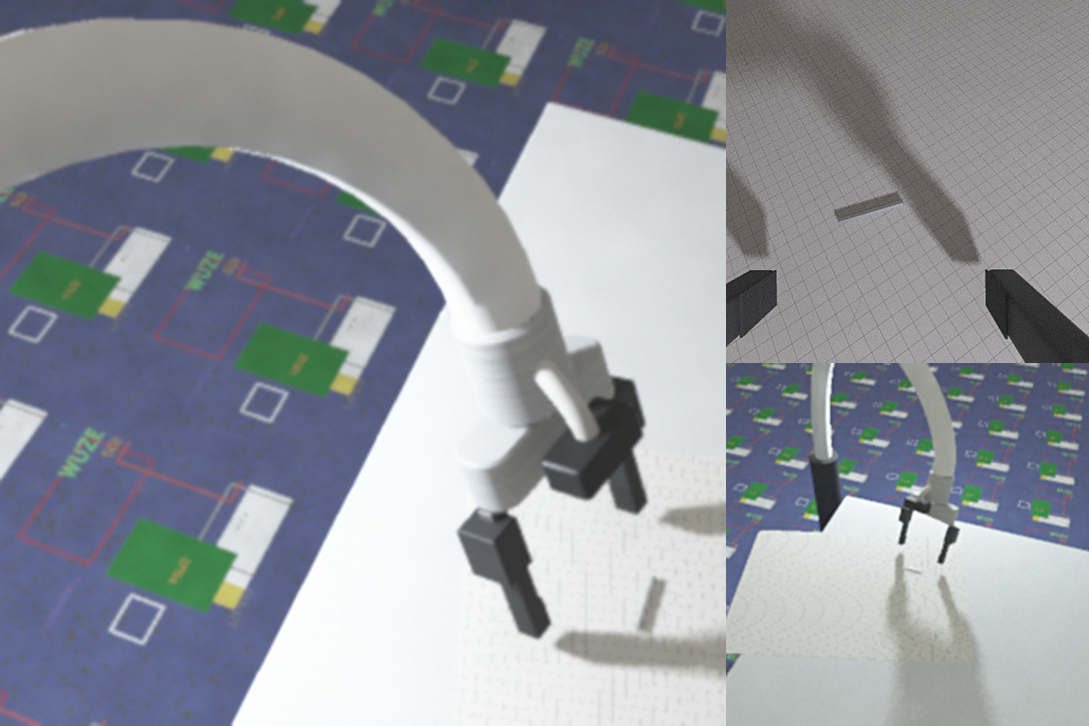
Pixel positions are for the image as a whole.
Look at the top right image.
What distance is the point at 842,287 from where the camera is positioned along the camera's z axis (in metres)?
0.134

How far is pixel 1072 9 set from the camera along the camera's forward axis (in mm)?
223

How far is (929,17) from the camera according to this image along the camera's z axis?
0.743ft

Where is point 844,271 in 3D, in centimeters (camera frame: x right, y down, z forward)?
(-3.6, 5.2, 13.8)

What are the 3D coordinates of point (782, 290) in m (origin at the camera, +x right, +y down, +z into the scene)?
(-0.071, 0.062, 0.135)

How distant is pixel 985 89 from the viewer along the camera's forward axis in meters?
0.189

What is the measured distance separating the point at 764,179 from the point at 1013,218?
0.165 m

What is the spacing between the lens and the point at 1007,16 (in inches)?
8.76

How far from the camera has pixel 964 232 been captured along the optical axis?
144 millimetres

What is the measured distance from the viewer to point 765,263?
0.141 m

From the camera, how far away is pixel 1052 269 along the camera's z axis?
0.134 metres

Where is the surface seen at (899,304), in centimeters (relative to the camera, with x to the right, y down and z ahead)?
(-0.4, 6.7, 13.0)

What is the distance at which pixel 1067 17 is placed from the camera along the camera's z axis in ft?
0.716
